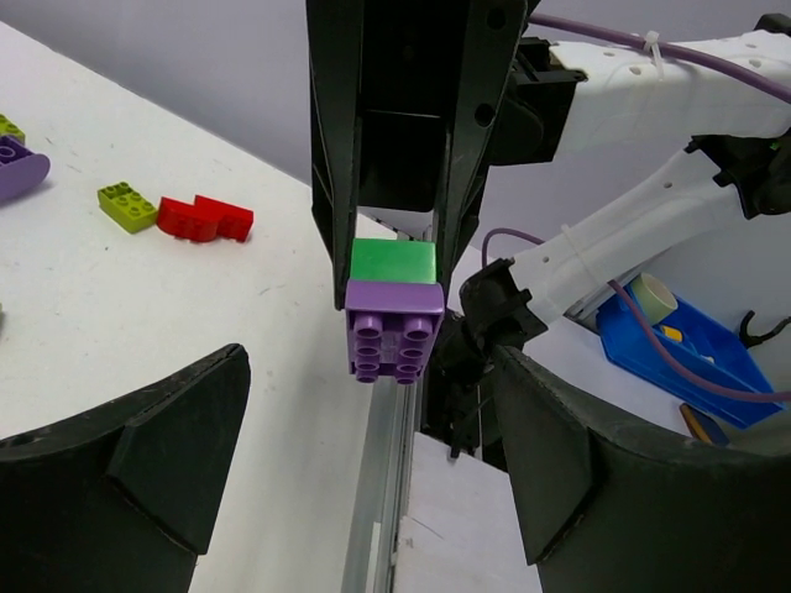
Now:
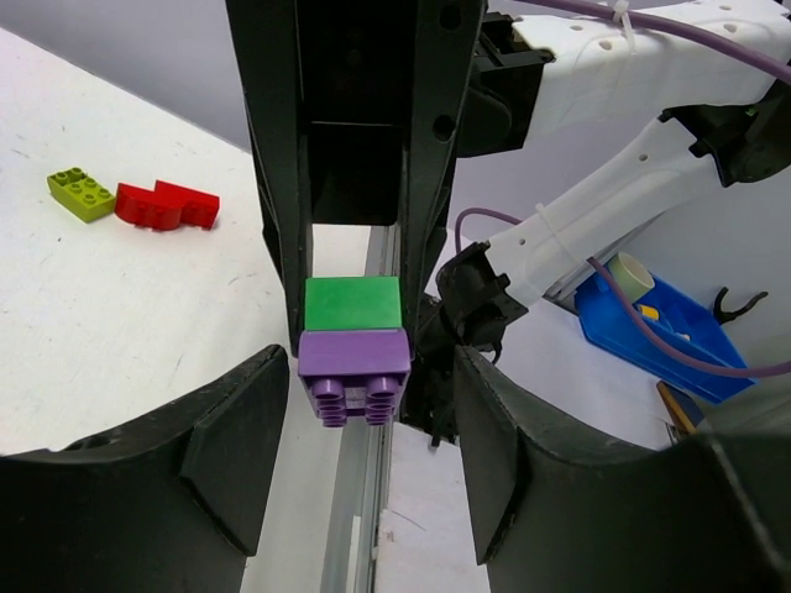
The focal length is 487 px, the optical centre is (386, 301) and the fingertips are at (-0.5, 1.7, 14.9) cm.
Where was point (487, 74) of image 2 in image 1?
[523, 87]
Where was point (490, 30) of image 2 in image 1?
[527, 51]
